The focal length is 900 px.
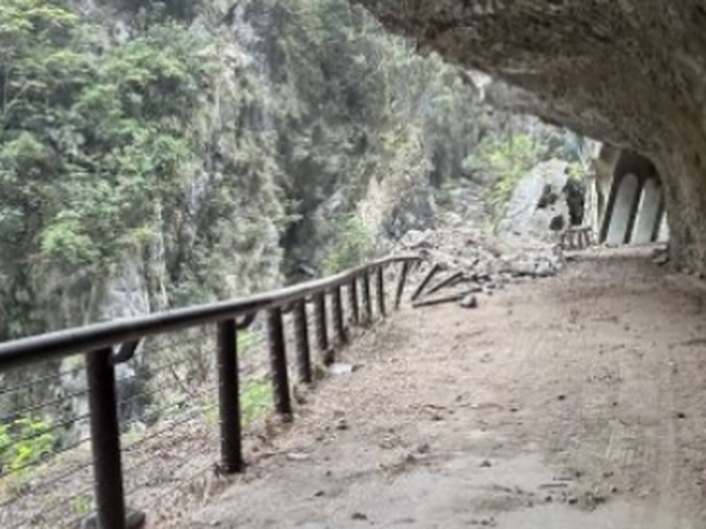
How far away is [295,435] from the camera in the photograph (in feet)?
20.6

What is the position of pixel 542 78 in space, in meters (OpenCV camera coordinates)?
(3.68, -3.62, 17.24)

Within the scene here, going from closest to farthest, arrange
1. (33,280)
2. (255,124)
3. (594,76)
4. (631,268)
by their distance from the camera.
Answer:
(594,76)
(631,268)
(33,280)
(255,124)

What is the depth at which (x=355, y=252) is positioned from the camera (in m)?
38.4

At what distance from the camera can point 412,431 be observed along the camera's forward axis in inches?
243

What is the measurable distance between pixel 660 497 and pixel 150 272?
86.2 feet

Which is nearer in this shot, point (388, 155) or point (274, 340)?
point (274, 340)

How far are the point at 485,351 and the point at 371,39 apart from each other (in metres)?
35.6

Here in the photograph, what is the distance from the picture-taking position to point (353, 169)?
140ft

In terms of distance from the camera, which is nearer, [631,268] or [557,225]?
[631,268]

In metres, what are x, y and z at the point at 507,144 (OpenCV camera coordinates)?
(9.38, -7.31, 54.11)

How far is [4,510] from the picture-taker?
8.34 metres

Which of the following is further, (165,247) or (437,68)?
(437,68)

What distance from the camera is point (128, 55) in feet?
102

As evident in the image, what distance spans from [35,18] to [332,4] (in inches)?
608

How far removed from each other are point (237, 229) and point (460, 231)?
37.3ft

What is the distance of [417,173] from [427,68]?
5.76 m

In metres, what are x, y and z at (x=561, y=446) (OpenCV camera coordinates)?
(1.28, 1.12, 5.42)

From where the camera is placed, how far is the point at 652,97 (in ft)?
50.2

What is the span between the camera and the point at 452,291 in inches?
683

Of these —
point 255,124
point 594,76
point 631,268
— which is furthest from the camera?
point 255,124

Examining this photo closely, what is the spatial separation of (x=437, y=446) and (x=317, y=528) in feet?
5.33

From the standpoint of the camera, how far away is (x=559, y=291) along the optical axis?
54.5 ft
